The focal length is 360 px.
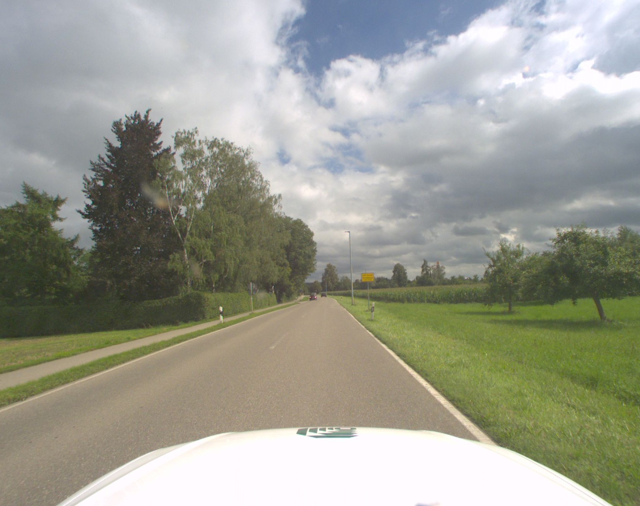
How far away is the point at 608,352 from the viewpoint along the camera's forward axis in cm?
809

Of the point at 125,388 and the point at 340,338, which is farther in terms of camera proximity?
the point at 340,338

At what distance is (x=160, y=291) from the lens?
33639 millimetres

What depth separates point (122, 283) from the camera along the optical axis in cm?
3828

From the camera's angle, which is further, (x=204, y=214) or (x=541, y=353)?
(x=204, y=214)

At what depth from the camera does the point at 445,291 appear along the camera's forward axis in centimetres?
4399

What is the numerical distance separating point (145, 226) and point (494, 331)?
93.2 ft

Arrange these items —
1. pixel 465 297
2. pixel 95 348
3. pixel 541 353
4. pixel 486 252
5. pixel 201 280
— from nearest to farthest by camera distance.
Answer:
pixel 541 353
pixel 95 348
pixel 486 252
pixel 201 280
pixel 465 297

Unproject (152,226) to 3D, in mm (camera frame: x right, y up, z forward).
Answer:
(-16256, 2383, 35849)

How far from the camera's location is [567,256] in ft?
65.7

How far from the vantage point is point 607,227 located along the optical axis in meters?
16.2

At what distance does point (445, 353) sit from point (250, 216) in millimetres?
45296

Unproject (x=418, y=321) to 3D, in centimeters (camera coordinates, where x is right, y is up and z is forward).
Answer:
(479, -332, 1746)

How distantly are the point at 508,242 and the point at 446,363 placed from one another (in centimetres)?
2327

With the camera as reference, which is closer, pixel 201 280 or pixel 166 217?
pixel 201 280

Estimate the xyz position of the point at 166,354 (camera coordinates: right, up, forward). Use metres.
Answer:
(-4.01, -2.62, 9.31)

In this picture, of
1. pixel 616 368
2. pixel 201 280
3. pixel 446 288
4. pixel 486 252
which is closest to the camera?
pixel 616 368

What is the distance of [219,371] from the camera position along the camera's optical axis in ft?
23.3

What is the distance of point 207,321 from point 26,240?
22.1 meters

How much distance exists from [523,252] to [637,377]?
2376 cm

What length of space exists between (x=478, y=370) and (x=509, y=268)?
2243 centimetres

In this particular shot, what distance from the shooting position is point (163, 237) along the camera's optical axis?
35840mm

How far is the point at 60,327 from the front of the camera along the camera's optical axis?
32.4m
